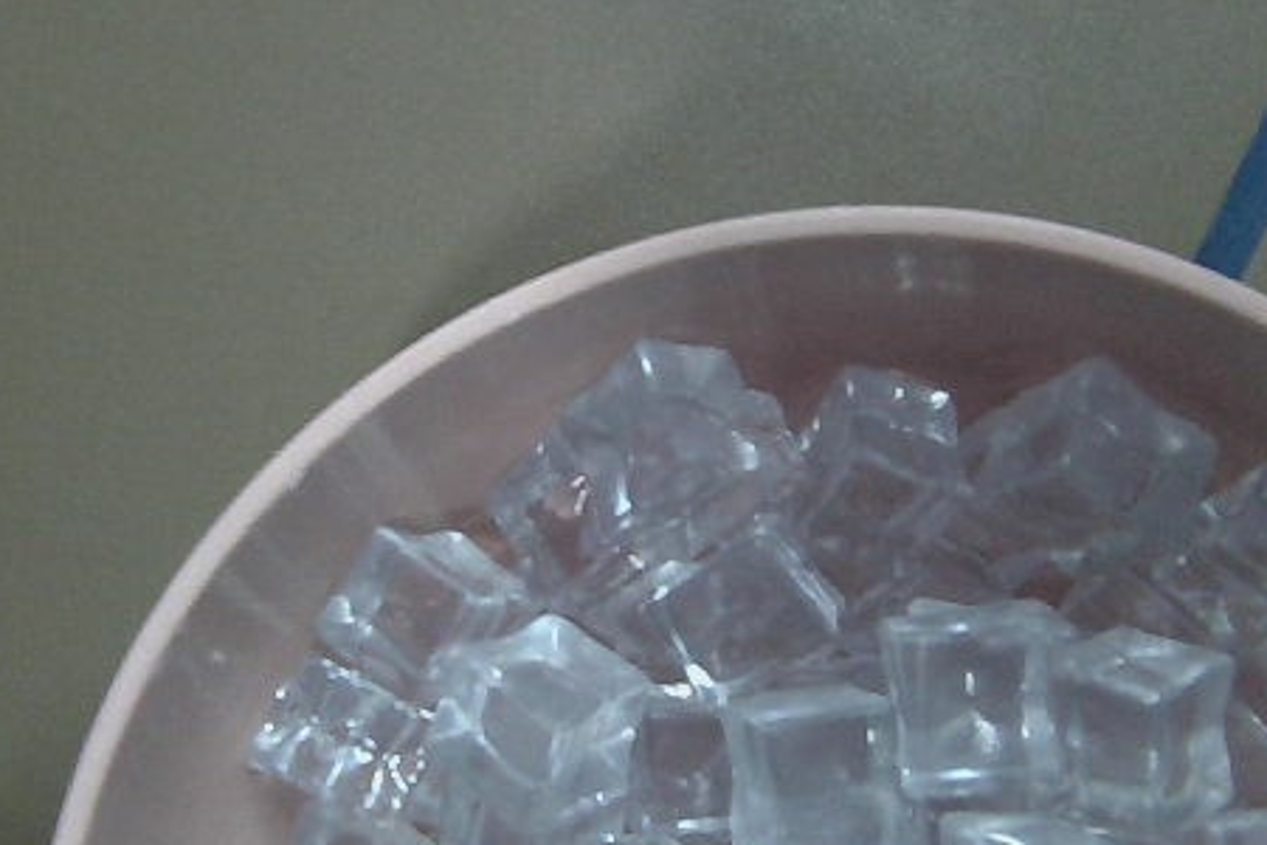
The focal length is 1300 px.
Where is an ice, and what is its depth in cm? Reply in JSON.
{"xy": [1138, 697], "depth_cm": 18.2}
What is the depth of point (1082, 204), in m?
0.25
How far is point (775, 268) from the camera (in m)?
0.16
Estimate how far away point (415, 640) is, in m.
0.19
